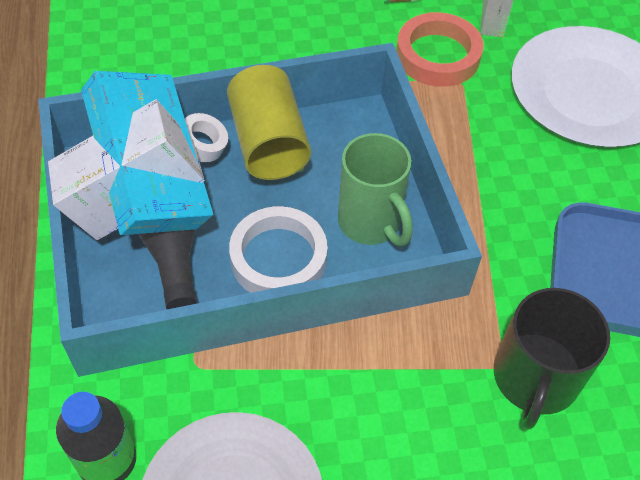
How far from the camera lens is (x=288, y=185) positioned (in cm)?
96.1

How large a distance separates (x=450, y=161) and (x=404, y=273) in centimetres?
22.1

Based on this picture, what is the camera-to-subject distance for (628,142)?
990 mm

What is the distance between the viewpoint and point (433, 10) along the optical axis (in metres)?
1.132

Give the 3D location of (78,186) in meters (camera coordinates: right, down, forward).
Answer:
(-0.230, -0.051, 0.817)

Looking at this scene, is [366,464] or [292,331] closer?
[366,464]

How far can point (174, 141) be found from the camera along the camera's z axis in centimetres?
82.2

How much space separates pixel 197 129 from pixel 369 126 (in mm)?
203

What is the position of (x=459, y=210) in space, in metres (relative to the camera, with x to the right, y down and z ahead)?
(0.139, -0.029, 0.858)

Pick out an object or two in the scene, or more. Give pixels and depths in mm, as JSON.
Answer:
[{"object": "plate", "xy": [582, 84], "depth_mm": 1058}, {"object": "mug", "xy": [373, 203], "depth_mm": 857}]

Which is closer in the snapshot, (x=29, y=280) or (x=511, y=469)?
(x=511, y=469)

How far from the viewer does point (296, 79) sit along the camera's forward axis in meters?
0.984

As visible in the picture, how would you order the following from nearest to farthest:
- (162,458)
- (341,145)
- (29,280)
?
1. (162,458)
2. (341,145)
3. (29,280)

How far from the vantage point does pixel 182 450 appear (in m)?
0.777

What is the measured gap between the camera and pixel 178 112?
0.872 meters

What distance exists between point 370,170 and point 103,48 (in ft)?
1.307

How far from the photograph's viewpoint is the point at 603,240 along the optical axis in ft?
3.052

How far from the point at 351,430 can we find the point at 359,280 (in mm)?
141
